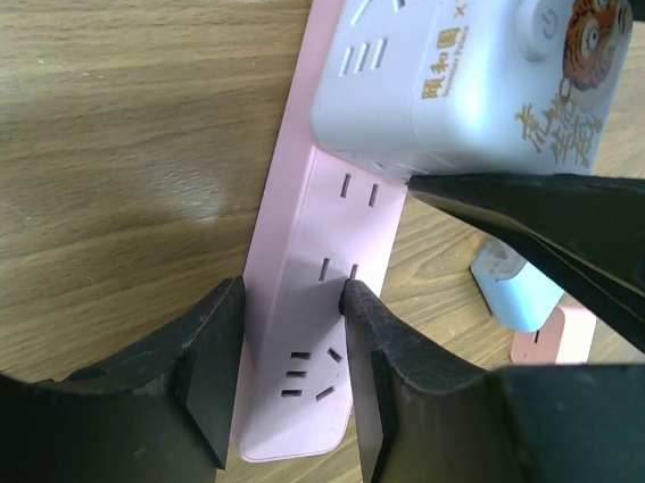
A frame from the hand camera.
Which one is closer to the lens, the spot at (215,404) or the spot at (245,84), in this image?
Of the spot at (245,84) and the spot at (215,404), the one nearer the lens is the spot at (215,404).
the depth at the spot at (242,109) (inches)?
The spot at (242,109) appears at a camera distance of 5.8 inches.
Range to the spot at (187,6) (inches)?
The spot at (187,6) has a depth from the camera of 5.1 inches.
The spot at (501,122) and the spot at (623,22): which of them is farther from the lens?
Depth comparison of the spot at (501,122) and the spot at (623,22): the farther is the spot at (623,22).
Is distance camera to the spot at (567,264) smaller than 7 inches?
yep
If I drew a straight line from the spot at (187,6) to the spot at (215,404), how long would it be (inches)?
A string stretched from the spot at (187,6) to the spot at (215,404) would measure 4.4 inches.
